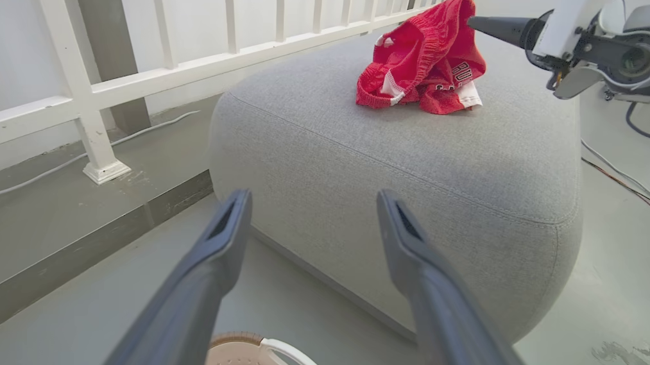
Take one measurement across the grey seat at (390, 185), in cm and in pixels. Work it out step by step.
Physical span ≈ 50.7 cm
Opposite edges: (209, 158), (583, 215)
Span in the image = √((583 - 209)² + (215 - 158)²) = 378 px
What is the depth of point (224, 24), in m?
1.012
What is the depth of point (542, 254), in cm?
31.2
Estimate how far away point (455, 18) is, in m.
0.343
